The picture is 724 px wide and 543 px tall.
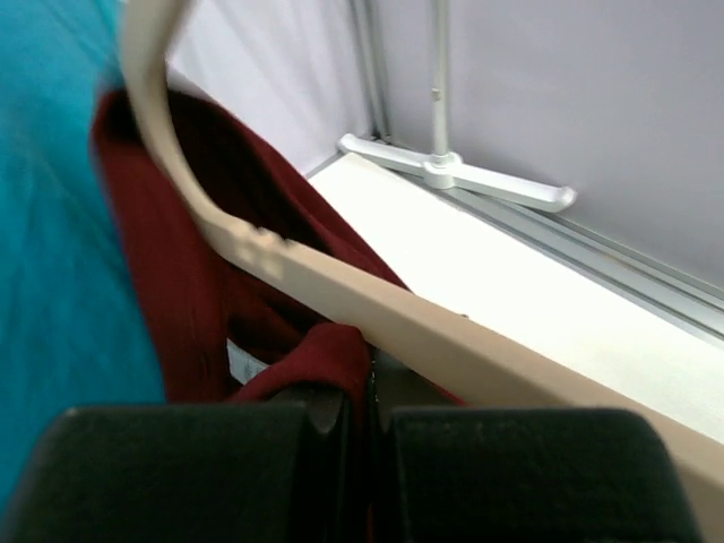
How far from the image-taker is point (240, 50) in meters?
0.548

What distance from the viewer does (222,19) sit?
51.5cm

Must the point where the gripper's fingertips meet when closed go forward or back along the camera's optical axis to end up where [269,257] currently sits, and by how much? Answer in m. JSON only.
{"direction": "back", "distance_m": 0.022}

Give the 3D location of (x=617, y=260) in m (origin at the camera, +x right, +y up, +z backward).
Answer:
(0.297, 0.017, -0.519)

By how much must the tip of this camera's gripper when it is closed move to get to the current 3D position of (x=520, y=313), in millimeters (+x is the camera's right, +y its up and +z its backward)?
(168, -24, -323)

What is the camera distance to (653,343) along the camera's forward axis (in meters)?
0.425

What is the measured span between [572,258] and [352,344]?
0.493 m

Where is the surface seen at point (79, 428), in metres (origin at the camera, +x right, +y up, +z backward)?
(-0.022, -0.012, -0.034)

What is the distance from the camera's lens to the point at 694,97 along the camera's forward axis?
0.400 metres

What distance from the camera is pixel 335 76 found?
2.186ft

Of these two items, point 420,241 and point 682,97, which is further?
point 420,241

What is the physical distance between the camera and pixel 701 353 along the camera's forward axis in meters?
0.411

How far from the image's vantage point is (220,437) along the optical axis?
3.3 cm

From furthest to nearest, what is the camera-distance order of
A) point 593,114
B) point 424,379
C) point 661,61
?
1. point 593,114
2. point 661,61
3. point 424,379

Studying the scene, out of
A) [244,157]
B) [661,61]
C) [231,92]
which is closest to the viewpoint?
[244,157]

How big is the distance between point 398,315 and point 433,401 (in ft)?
0.073

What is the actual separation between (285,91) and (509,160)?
0.327 meters

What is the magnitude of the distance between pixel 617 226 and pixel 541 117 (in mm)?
165

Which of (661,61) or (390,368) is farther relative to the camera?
(661,61)

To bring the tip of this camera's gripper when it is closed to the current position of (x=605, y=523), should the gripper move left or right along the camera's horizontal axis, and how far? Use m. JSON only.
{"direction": "right", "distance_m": 0.018}

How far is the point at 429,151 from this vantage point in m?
0.716

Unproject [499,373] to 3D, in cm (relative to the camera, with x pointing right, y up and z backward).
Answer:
(2.5, -1.8, -8.2)

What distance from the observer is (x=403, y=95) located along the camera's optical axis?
686 mm

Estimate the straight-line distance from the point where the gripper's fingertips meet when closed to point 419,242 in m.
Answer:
0.422

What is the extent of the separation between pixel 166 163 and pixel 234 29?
470 millimetres

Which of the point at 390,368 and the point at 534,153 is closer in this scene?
the point at 390,368
